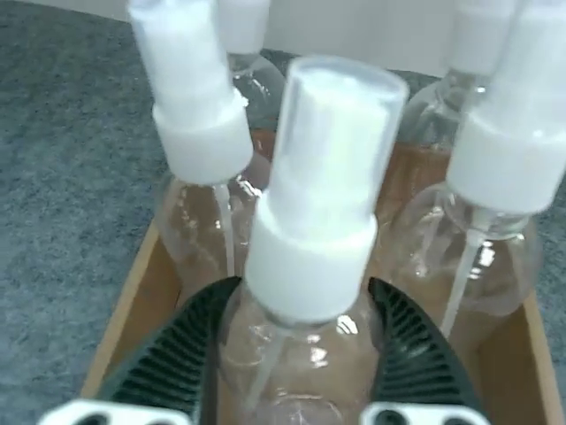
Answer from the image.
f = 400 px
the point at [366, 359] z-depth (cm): 9.0
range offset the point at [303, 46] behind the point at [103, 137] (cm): 5.4
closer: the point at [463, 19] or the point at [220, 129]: point at [220, 129]
